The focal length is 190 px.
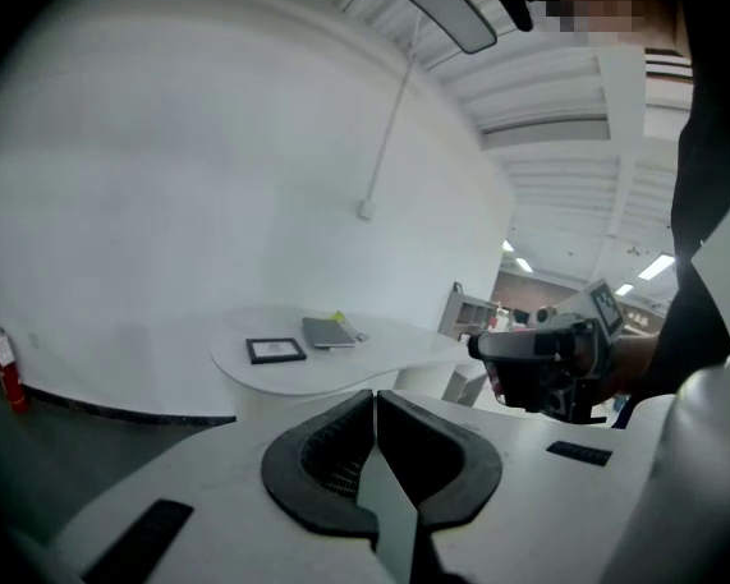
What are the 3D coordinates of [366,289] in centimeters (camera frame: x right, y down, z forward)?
(0.8, -1.6, 116.2)

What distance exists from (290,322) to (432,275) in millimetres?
1112

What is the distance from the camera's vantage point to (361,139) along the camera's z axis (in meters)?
0.889

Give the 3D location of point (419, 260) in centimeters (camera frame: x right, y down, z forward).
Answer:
(39.1, -23.0, 133.7)

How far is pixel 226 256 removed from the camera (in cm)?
73.4

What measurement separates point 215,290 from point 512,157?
2784 mm

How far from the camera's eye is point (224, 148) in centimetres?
60.4

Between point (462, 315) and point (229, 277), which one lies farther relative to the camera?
point (462, 315)

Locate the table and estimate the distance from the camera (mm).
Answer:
(379, 350), 736 mm

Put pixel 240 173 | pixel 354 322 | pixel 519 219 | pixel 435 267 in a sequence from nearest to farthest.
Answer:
pixel 240 173, pixel 354 322, pixel 435 267, pixel 519 219

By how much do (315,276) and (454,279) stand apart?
1245 millimetres

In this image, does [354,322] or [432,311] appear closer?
[354,322]

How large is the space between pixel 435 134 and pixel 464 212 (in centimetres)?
67.6

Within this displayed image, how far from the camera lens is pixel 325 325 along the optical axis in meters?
0.785

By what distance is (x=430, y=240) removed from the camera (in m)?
1.343

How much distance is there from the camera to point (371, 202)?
998 millimetres

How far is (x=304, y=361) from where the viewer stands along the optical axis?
0.544 metres

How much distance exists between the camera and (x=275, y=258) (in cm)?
84.8
